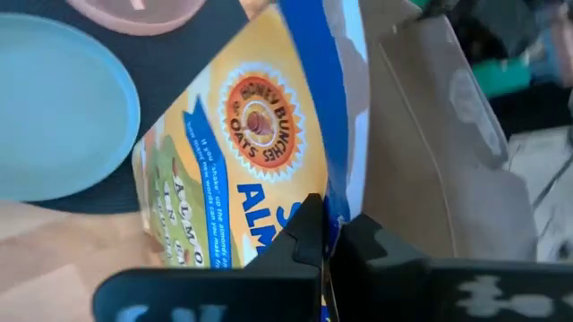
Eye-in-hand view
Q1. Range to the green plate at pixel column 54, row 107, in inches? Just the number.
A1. 12.0

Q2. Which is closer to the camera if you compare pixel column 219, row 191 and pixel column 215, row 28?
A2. pixel column 219, row 191

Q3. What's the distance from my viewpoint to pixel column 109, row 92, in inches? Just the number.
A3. 13.0

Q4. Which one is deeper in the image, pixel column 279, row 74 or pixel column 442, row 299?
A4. pixel column 279, row 74

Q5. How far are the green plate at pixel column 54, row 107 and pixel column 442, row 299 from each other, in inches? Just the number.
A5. 15.1

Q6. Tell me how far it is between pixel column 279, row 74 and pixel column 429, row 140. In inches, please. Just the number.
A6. 8.9

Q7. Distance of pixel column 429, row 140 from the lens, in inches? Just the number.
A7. 11.2

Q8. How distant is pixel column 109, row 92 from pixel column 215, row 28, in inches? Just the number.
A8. 6.6

